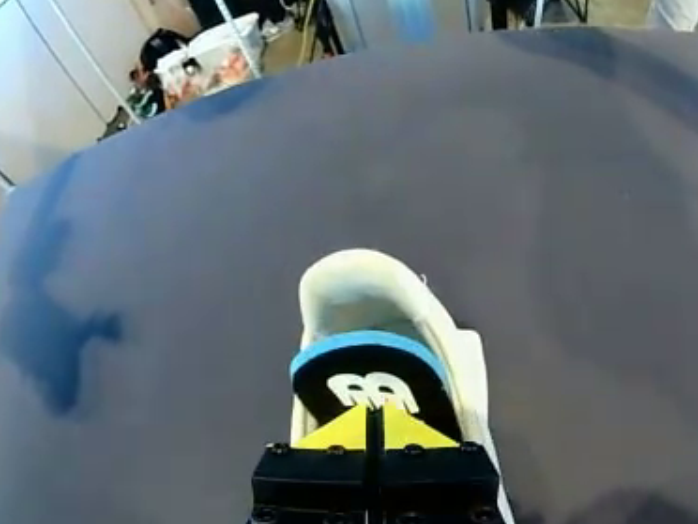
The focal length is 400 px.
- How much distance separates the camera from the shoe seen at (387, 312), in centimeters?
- roughly 14.2 centimeters
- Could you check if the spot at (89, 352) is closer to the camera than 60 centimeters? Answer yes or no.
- yes
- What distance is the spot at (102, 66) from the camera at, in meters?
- roughly 2.004 meters
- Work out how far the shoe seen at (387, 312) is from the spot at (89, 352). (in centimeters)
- roughly 33.3 centimeters
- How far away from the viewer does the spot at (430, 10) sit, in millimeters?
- roughly 626 millimeters
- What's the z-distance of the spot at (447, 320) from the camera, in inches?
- roughly 5.6 inches
